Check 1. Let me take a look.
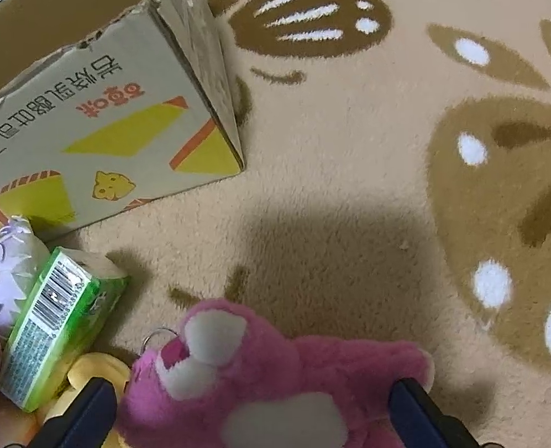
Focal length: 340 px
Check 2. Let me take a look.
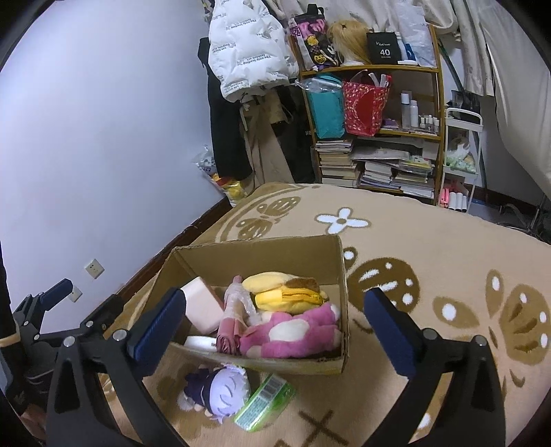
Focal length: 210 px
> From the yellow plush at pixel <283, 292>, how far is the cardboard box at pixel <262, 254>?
About 0.069m apart.
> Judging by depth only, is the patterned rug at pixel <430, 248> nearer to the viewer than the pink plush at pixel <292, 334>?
no
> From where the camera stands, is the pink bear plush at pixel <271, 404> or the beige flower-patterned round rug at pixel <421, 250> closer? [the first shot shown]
The nearer one is the pink bear plush.
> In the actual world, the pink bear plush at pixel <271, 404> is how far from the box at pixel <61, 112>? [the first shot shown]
Approximately 0.125m.
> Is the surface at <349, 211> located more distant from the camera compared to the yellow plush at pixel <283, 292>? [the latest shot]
yes
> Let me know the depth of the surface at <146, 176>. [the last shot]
Roughly 0.979m.
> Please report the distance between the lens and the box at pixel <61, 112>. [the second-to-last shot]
It's roughly 0.103m from the lens.
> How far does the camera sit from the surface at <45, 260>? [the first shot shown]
Around 0.148m.
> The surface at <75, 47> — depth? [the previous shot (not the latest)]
About 0.082m.
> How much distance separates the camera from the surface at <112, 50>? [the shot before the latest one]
Close to 0.088m.
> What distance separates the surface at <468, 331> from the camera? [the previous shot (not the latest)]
0.130m or so.
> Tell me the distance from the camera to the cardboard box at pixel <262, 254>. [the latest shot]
0.283m, roughly.
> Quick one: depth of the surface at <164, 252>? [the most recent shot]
It's roughly 1.161m from the lens.
